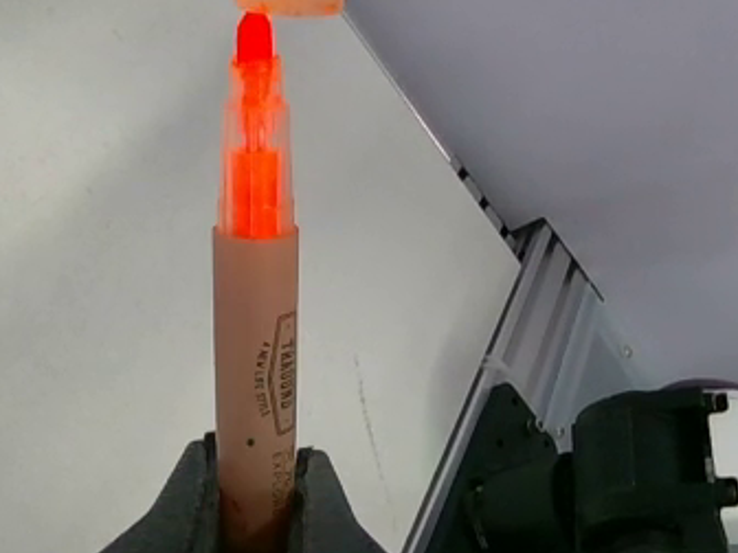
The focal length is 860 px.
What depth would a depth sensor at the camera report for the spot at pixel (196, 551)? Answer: It's 9.2cm away.
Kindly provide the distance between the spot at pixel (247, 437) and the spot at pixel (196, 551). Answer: 2.2cm
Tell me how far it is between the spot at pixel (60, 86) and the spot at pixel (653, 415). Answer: It's about 32.8cm.
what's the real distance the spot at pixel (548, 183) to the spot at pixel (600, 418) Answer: Roughly 29.9cm in a straight line.
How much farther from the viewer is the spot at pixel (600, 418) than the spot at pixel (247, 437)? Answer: Estimated 33.5cm.
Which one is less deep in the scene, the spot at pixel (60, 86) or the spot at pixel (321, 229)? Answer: The nearer one is the spot at pixel (60, 86).
